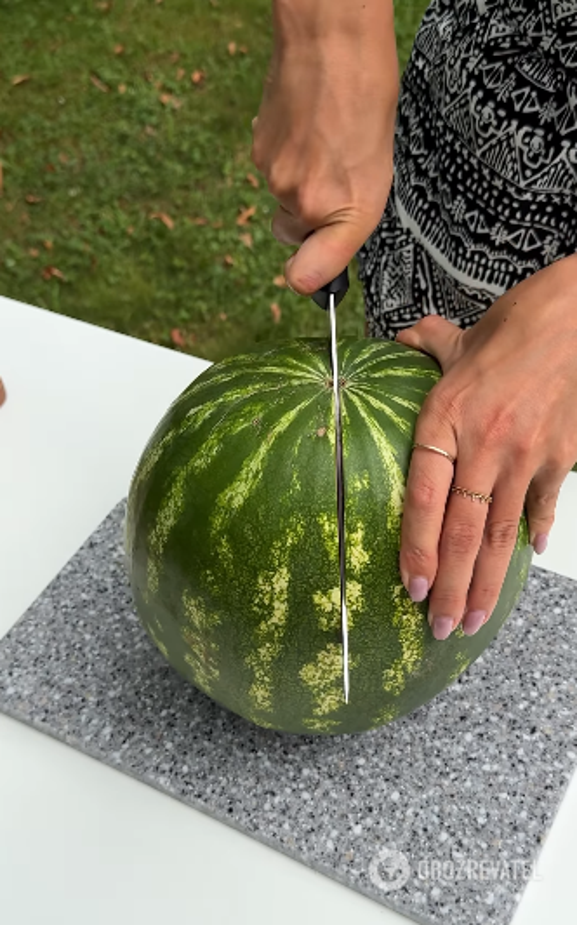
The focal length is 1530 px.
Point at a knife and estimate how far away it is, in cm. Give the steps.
Location: (331, 303)
Edge pixels: (344, 268), (348, 699)
Span in the image = sqrt((348 - 344)^2 + (699 - 268)^2) = 431 px
Physical span ≈ 21.5 cm
Depth = focal length * physical span / span in the image = 1530 * 21.5 / 431 = 76.3 cm
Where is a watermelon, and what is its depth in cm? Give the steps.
Location: (282, 539)
Edge pixels: (261, 348), (327, 734)
Span in the image = sqrt((327 - 261)^2 + (734 - 348)^2) = 392 px
Physical span ≈ 18.3 cm
Depth = focal length * physical span / span in the image = 1530 * 18.3 / 392 = 71.4 cm
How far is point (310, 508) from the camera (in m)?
0.698
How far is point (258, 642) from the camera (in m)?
0.716
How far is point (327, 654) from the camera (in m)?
0.715
